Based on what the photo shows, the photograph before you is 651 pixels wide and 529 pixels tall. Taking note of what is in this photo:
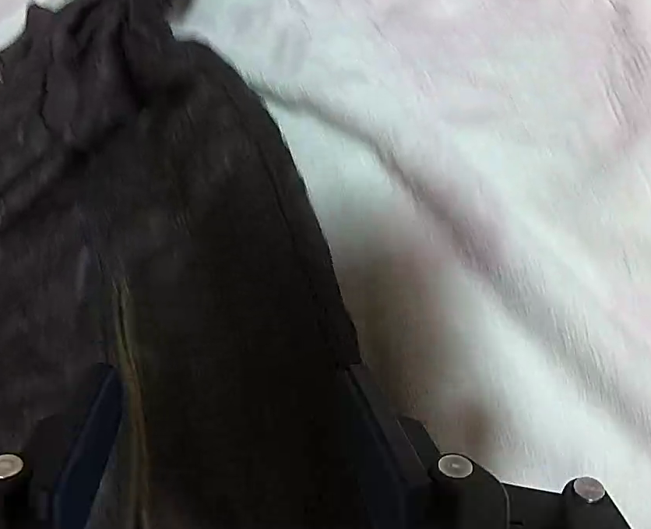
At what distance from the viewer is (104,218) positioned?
0.227 m

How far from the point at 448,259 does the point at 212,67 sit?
0.438 feet

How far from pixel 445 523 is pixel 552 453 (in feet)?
0.219

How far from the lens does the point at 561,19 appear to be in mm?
171

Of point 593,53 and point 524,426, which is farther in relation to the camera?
point 593,53

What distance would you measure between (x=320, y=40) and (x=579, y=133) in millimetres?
137

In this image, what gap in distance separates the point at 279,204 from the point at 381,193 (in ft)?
0.123

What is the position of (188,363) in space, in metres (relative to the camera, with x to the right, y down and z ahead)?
(-0.050, 0.037, 0.172)

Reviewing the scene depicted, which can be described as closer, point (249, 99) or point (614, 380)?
point (614, 380)

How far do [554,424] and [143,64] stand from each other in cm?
22.3

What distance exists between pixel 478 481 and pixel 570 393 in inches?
2.55

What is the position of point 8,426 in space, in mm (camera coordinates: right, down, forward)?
(-163, 90, 204)

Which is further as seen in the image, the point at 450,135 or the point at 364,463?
the point at 450,135

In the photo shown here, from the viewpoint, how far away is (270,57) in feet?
0.772

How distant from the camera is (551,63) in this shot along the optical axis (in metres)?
0.166

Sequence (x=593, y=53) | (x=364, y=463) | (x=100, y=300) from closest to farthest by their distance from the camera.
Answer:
(x=364, y=463), (x=593, y=53), (x=100, y=300)

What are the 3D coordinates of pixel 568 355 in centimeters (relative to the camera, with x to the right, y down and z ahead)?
(7.3, 2.6, 12.7)

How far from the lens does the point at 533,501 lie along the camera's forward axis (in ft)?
0.253

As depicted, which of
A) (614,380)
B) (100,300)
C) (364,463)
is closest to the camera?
(364,463)

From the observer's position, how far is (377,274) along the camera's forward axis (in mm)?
162

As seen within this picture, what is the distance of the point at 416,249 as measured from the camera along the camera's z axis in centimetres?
16.0

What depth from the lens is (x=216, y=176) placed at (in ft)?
0.631

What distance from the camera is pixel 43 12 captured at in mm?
425
